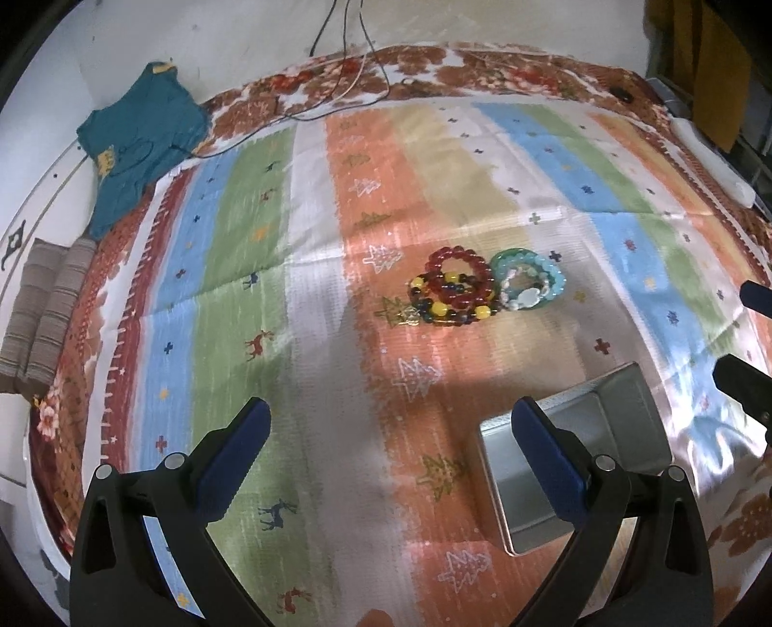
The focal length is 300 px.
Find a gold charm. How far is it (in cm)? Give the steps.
Pixel: (398, 312)
Opposite edges: (382, 305), (417, 324)
Span in the image = √((417 − 382)² + (324 − 305)²) = 40 px
True span ≈ 3.8 cm
Distance = focal length × true span ÷ span in the image = 300 × 3.8 ÷ 40 = 28.5 cm
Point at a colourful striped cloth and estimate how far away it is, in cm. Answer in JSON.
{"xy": [277, 257], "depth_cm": 32.1}
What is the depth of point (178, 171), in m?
0.481
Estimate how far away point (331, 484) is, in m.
0.201
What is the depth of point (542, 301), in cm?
27.0
